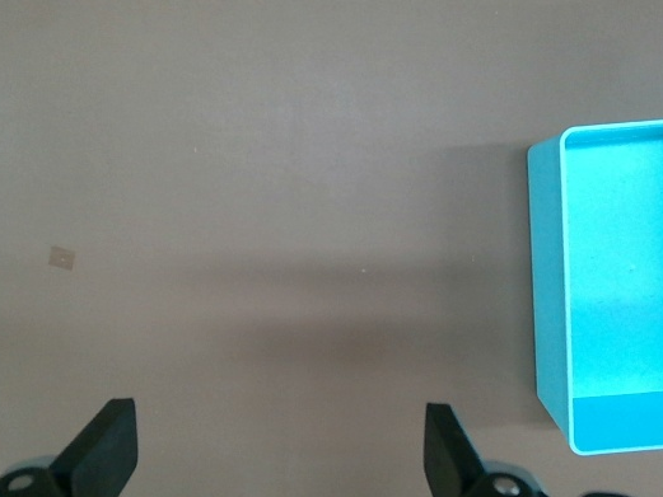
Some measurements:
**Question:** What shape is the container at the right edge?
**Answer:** It looks like a rectangular, open-topped box with slightly rounded corners.

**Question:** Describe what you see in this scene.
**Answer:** A plain grey-brown surface fills most of the view, with soft shadows across it and a small brownish square mark on the left. A bright blue container is partly visible at the right edge. Two dark gripper fingers reach in from the bottom.

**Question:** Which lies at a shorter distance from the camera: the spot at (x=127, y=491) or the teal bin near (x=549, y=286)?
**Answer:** The teal bin near (x=549, y=286).

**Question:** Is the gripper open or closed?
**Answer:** The gripper is open, with its two fingers spread well apart.

